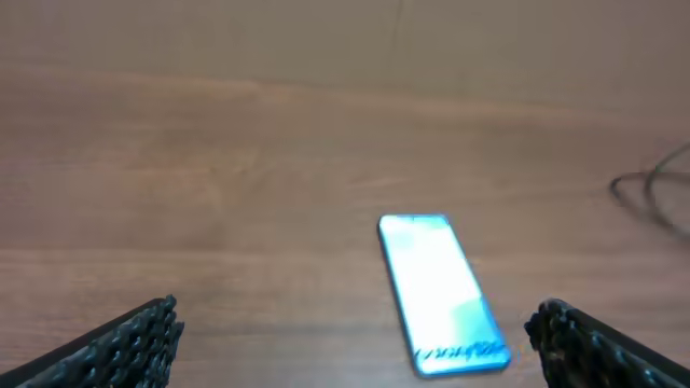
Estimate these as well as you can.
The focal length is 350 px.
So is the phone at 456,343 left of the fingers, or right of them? The phone at 456,343? right.
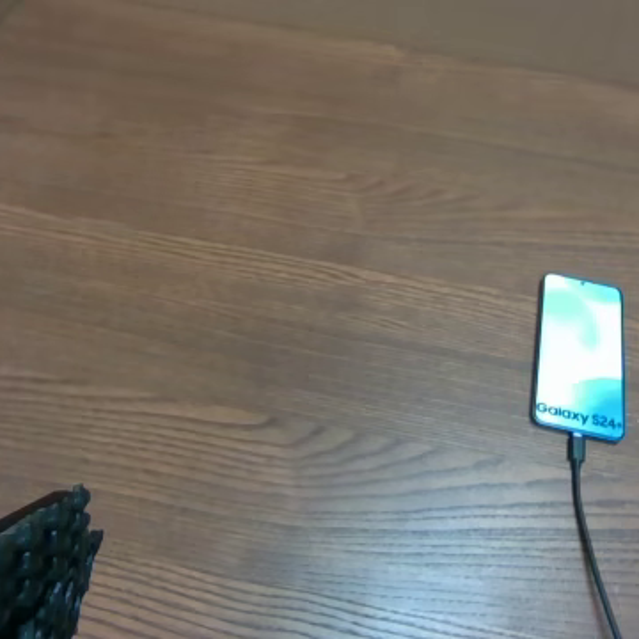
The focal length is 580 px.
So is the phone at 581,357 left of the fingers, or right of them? The phone at 581,357? right.
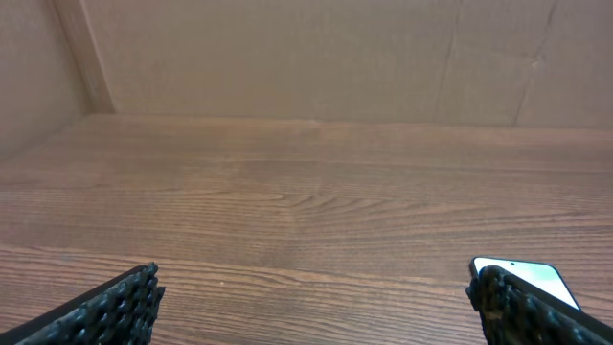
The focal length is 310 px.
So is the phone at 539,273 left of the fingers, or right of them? The phone at 539,273? right.
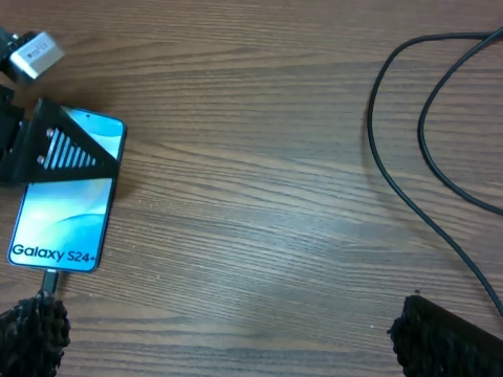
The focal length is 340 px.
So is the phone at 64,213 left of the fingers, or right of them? The phone at 64,213? left.
